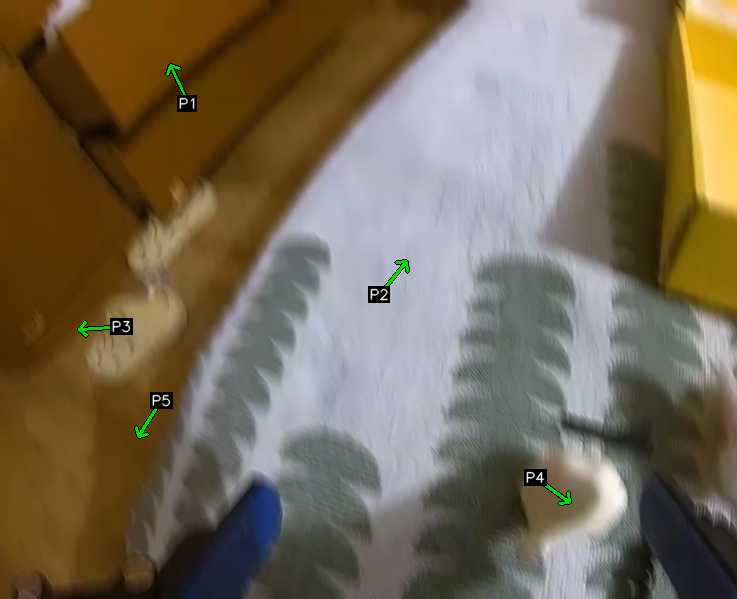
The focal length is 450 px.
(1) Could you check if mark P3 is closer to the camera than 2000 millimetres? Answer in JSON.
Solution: {"answer": true}
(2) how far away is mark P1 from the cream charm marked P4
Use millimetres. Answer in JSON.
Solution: {"answer_mm": 778}
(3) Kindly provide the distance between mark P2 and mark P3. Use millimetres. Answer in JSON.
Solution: {"answer_mm": 944}
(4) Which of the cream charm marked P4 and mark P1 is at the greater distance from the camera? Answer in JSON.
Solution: {"answer": "mark P1"}
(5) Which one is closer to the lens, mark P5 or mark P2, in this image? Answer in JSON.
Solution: {"answer": "mark P2"}
